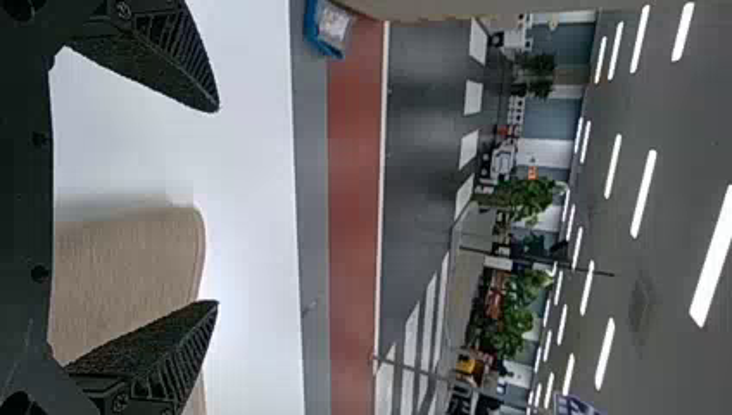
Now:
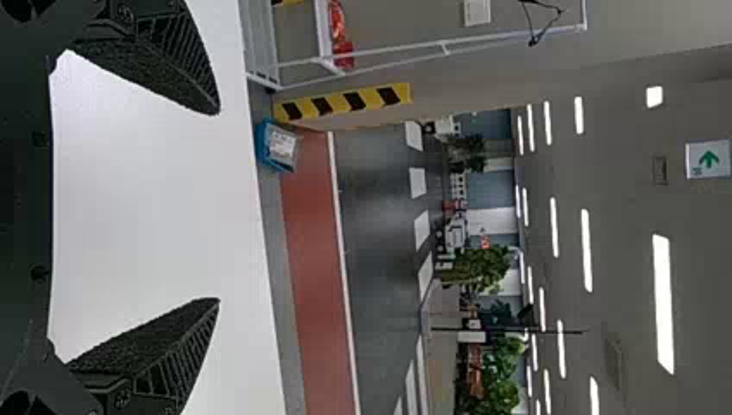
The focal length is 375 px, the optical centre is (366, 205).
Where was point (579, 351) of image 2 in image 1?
[605, 293]
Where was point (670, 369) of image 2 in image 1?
[700, 322]
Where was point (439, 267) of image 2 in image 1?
[479, 190]
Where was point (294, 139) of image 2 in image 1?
[347, 20]
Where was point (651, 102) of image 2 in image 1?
out of view
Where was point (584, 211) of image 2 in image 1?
[652, 152]
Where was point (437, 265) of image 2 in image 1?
[477, 188]
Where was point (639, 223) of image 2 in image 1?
[715, 172]
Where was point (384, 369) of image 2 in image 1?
[407, 274]
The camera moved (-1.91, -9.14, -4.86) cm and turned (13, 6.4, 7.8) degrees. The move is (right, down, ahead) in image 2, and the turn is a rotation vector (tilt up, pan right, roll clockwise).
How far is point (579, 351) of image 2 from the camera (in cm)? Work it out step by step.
In image 1: (605, 293)
Lens distortion: small
Without the rotation = (605, 293) rotated by (-13, -6.4, -7.8) degrees = (579, 348)
Parallax in y = 348 − 351 = -3 px, too small to triangulate
Depth by eye ≈ 662.8 cm
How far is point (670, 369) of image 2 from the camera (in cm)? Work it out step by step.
In image 1: (700, 322)
Lens distortion: small
Without the rotation = (700, 322) rotated by (-13, -6.4, -7.8) degrees = (673, 362)
Parallax in y = 362 − 369 = -7 px, too small to triangulate
Depth by eye ≈ 335.9 cm
